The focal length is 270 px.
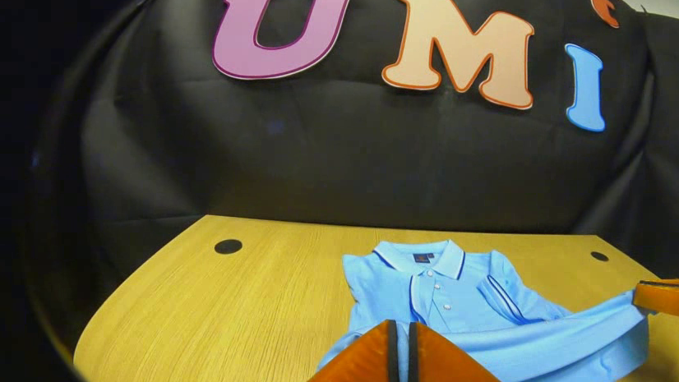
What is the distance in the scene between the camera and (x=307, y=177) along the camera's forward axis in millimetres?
524

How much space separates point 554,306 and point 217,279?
496 mm

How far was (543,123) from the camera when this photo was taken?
44.5 cm

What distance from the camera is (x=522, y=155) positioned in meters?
0.47

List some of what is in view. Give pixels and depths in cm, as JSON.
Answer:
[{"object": "light blue polo shirt", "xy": [447, 296], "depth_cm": 30.7}, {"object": "wooden table", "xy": [208, 310], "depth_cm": 28.0}]

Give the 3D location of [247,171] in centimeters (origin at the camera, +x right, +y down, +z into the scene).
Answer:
(-19.3, -4.9, 52.7)

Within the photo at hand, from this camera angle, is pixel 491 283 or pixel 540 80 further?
pixel 540 80

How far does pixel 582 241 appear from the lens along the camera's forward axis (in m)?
0.45

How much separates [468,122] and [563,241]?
41.0cm

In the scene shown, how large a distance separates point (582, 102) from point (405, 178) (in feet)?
1.70

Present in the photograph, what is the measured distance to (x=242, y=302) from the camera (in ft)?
0.99

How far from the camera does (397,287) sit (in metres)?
0.33

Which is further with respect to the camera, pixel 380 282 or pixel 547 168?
pixel 547 168

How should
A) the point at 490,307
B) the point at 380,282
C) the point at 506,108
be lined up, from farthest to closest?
the point at 506,108, the point at 380,282, the point at 490,307

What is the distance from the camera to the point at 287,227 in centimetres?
54.4

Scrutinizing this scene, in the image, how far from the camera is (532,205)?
505mm

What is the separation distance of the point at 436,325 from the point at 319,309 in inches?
5.72

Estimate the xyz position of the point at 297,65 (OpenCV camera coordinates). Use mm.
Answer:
(-95, -270, 447)
